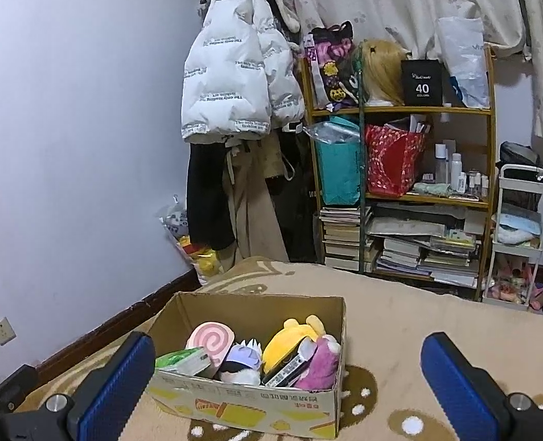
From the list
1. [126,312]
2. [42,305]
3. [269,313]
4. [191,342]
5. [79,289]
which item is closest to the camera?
[191,342]

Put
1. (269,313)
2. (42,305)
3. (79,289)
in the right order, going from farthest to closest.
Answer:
(79,289), (42,305), (269,313)

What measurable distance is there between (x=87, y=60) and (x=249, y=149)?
782mm

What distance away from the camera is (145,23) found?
1.147 metres

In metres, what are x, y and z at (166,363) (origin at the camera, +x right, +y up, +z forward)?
(-0.120, -0.157, 0.314)

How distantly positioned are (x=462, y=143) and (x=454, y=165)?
151mm

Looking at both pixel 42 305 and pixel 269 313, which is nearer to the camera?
pixel 269 313

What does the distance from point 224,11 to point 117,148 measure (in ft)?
2.187

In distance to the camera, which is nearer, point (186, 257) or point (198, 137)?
point (198, 137)

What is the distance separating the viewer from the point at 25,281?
2.956ft

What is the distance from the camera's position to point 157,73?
4.065 feet

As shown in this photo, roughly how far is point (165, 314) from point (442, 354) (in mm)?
384

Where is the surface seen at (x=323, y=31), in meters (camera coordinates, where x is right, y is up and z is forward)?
(0.172, 0.674, 0.967)

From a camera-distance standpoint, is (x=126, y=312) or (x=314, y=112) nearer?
(x=314, y=112)

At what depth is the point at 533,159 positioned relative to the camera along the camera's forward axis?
0.758 m

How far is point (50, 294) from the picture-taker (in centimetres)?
98.1

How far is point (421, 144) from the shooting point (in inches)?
39.72

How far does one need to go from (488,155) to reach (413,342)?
34.25 inches

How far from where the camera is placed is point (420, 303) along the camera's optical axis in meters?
0.504

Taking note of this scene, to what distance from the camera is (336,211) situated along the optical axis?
1.188 metres

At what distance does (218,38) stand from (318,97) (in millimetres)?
424

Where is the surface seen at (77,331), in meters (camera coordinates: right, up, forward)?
(-0.810, -0.440, 1.072)

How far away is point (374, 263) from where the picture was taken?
1.205 metres
